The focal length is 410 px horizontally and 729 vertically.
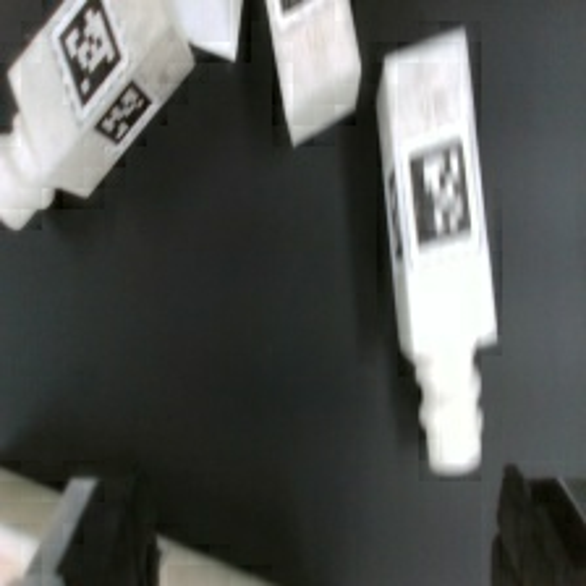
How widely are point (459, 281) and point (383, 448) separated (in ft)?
0.185

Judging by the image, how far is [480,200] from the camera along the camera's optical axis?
154 mm

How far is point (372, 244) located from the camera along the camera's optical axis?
18.6cm

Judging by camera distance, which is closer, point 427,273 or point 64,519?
point 64,519

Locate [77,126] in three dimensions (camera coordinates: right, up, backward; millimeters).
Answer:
(-88, 36, -166)

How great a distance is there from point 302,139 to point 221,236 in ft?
0.148

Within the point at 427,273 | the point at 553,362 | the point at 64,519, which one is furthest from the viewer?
the point at 553,362

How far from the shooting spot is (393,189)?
0.165 meters

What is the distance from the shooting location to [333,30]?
15.8 cm

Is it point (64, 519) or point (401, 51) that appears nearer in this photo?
point (64, 519)

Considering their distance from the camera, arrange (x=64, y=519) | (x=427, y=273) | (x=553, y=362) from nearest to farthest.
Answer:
1. (x=64, y=519)
2. (x=427, y=273)
3. (x=553, y=362)

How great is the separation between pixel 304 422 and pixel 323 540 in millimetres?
31

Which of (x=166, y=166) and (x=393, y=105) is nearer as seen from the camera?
(x=393, y=105)

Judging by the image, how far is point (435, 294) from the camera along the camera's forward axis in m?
0.155

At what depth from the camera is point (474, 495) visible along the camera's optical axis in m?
0.182

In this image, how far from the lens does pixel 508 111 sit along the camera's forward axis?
0.183 meters

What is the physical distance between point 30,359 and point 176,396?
72mm

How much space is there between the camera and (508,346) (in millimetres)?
182

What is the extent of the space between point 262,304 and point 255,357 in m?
0.014

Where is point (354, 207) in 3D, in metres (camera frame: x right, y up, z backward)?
(0.026, 0.021, -0.187)

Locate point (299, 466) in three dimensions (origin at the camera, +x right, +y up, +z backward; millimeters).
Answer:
(1, -46, -187)

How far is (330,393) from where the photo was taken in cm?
18.7

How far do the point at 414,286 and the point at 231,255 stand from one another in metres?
0.083
